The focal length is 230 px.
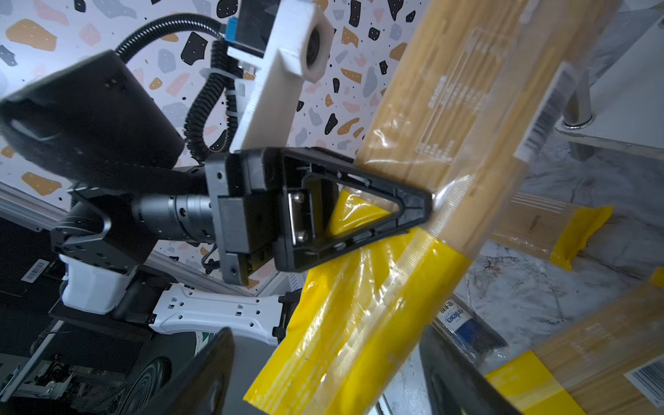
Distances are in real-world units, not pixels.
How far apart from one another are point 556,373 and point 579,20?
30.2 centimetres

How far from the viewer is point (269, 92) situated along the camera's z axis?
0.428 ft

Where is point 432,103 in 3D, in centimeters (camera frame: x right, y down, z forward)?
(5.0, -4.6, 11.1)

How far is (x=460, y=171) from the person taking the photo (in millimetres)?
108

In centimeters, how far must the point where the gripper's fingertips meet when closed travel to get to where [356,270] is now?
4.5

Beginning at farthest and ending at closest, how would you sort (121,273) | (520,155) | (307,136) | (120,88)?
(307,136) → (121,273) → (120,88) → (520,155)

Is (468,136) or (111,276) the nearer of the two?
(468,136)

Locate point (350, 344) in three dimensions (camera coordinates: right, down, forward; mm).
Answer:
(13, 74, 131)

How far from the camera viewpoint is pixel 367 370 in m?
0.128

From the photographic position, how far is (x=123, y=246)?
0.173 metres

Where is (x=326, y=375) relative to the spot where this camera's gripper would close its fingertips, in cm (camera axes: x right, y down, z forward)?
(0.1, 4.3, 4.2)

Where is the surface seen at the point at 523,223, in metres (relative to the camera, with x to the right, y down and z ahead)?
(0.277, 0.024, 0.326)

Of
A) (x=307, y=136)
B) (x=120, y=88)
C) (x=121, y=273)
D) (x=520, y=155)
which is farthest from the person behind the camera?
(x=307, y=136)

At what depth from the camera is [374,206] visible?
0.125 meters

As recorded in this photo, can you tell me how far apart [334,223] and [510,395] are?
0.949 feet

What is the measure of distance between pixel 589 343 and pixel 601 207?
0.521 ft

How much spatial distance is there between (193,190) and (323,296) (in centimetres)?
10.5

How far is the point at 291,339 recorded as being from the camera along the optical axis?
15.0 cm

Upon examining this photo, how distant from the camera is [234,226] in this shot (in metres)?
0.113

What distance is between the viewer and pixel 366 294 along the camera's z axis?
0.129 m

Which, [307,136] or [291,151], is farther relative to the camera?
[307,136]

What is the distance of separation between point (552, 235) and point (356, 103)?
45.9 centimetres

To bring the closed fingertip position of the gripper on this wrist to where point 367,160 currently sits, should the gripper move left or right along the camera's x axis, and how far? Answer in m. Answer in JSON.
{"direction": "right", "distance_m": 0.023}

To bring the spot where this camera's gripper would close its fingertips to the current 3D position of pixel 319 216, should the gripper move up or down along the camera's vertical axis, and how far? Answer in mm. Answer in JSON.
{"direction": "up", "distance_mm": 44}

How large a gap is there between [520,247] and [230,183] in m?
0.388

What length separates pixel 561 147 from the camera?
36.9 centimetres
